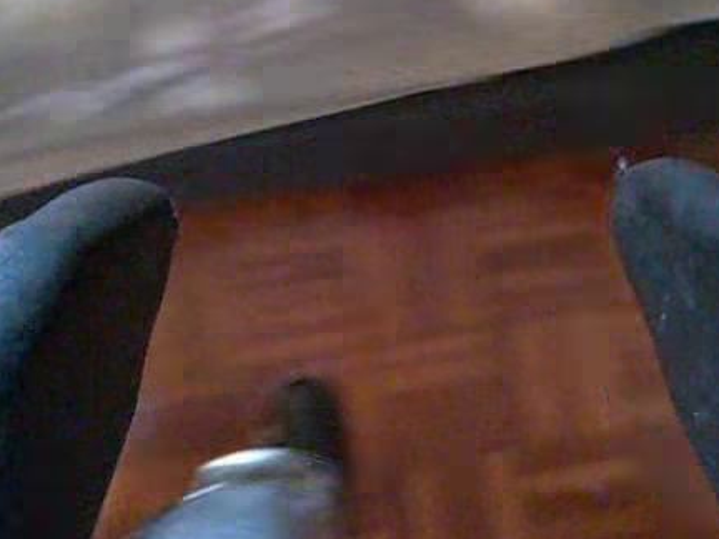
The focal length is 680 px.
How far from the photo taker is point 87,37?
30.4 cm

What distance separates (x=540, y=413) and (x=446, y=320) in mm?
129

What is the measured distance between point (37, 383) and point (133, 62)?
0.976 ft

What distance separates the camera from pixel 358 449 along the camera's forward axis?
66.2 centimetres

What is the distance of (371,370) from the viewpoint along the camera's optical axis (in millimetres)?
661

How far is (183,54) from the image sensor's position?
1.076 ft

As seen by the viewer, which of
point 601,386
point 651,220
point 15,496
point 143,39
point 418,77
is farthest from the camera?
point 601,386

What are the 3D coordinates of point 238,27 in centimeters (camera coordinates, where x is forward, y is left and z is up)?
(31.3, 5.6, 11.3)

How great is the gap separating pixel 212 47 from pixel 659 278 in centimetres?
28.6

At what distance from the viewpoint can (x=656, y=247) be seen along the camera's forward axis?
86 mm

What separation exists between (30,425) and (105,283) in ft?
0.062

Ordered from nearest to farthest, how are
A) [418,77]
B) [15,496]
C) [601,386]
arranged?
[15,496] < [418,77] < [601,386]

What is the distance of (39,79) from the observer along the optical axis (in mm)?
330

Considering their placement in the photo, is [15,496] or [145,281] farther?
[145,281]

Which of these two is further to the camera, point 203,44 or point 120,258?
point 203,44

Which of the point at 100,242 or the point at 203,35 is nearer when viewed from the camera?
the point at 100,242

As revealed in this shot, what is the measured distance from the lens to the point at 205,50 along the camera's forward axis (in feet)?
1.074

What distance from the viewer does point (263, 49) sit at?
332 mm

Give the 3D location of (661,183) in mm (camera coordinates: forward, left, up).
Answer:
(85, -39, 11)

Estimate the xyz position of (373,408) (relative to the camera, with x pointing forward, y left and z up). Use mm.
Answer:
(661, -14, -136)

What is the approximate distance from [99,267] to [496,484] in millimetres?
640

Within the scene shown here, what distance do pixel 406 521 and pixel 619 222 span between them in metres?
0.619

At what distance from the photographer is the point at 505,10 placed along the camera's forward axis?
0.795ft
